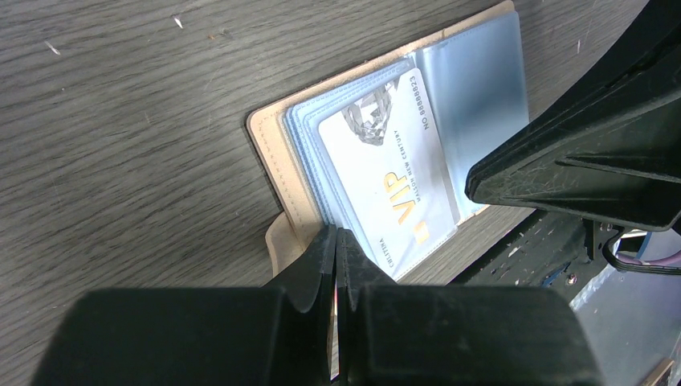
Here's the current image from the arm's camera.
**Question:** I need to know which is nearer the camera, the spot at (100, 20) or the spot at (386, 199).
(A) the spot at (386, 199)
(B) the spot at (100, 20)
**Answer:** B

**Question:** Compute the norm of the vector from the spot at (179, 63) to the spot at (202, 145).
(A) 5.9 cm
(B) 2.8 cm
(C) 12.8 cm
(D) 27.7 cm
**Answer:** B

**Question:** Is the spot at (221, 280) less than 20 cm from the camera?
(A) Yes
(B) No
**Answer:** A

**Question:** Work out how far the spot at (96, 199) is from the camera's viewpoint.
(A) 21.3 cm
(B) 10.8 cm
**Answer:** B

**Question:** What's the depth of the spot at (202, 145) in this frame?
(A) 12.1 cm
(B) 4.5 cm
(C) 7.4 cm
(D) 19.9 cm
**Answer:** A

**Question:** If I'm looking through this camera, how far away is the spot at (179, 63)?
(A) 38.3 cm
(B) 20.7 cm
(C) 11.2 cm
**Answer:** C

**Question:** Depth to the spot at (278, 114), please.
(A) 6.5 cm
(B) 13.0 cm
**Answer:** B

